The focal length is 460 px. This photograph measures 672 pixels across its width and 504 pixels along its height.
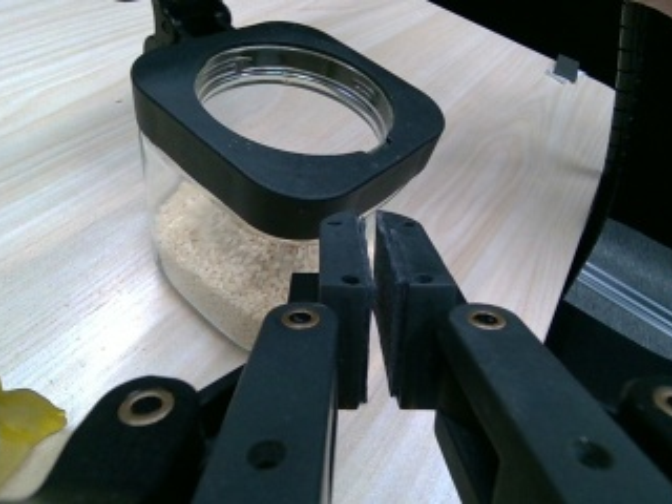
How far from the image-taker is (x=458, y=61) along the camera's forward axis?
1.210ft

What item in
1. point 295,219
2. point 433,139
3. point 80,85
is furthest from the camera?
point 80,85

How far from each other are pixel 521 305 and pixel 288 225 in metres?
0.143

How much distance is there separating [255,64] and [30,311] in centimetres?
11.4

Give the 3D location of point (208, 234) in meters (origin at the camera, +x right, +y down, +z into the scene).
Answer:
(-0.041, -0.006, 0.147)

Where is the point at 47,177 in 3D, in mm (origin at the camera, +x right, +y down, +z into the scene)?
(-126, -33, 198)

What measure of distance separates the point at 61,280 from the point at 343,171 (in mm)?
121

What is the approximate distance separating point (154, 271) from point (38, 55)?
0.555 feet

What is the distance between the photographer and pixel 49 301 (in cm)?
16.1

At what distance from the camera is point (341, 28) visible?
0.362 meters

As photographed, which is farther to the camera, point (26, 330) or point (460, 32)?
point (460, 32)

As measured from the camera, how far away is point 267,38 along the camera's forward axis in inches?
5.83

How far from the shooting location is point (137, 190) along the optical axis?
20.4 centimetres

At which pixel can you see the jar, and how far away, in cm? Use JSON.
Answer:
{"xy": [280, 179], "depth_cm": 10.4}

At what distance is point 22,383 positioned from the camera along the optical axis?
0.141m

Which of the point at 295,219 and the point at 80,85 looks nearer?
the point at 295,219

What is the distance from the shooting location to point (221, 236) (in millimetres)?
145

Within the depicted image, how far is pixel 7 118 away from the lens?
21.5 centimetres
